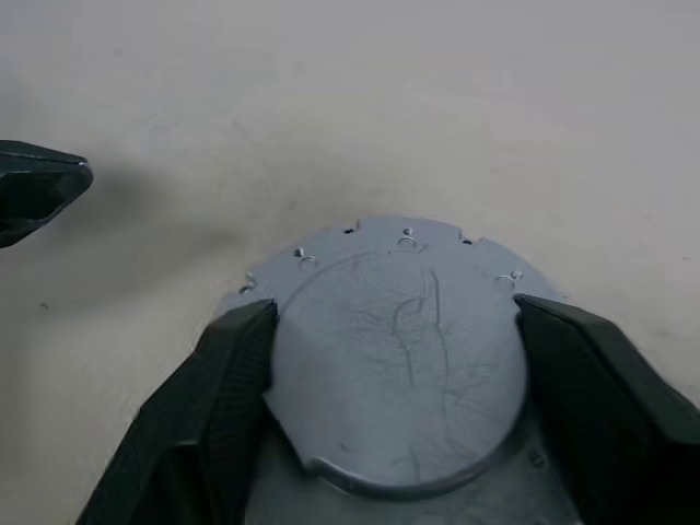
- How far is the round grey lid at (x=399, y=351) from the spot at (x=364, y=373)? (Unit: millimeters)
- 9 mm
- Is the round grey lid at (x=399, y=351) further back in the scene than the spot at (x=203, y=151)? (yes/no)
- No
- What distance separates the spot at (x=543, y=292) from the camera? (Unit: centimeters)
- 10.3 cm
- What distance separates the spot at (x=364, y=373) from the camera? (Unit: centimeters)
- 8.7 cm
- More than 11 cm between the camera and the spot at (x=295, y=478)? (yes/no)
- No
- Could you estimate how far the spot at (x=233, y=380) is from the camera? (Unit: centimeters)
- 7.0 cm
